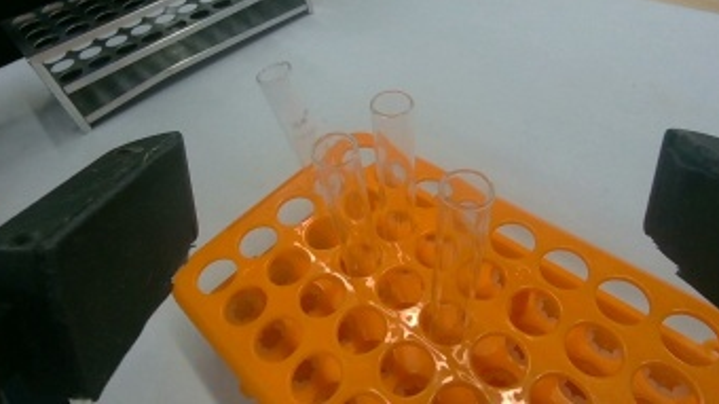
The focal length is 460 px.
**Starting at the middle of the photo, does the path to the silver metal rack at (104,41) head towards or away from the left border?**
Towards.

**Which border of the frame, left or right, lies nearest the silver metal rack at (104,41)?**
Left.

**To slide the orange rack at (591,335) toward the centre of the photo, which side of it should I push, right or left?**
Right.

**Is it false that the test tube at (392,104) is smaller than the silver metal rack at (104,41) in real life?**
No.

